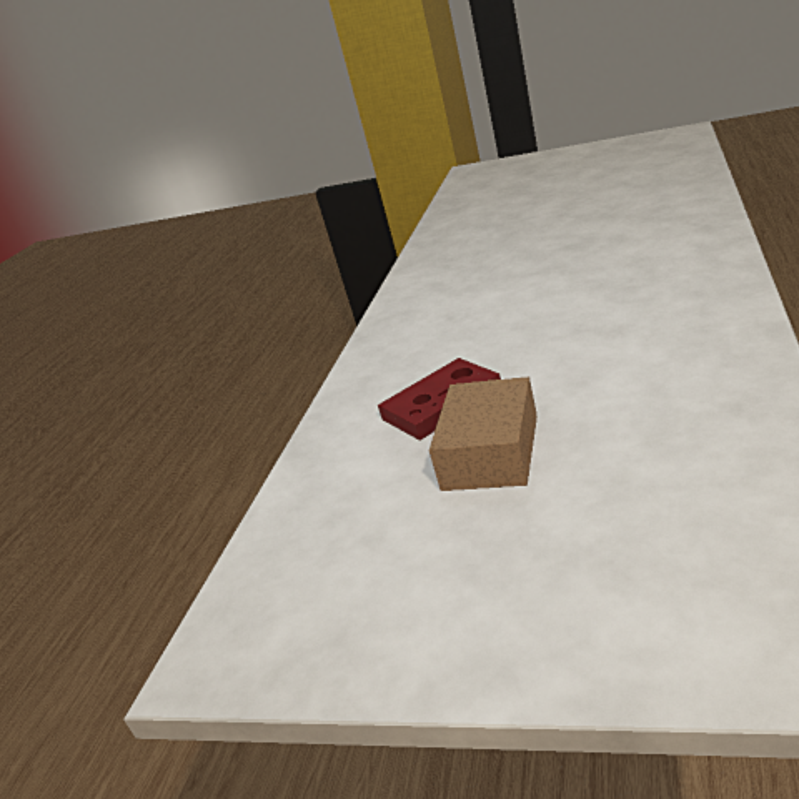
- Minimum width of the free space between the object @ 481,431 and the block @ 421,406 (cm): 1.3 cm
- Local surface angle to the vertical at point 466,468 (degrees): 0 deg
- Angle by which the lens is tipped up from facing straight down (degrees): 61 deg
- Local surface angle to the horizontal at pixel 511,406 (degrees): 0 deg
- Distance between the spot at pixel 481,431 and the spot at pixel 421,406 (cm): 15.5 cm
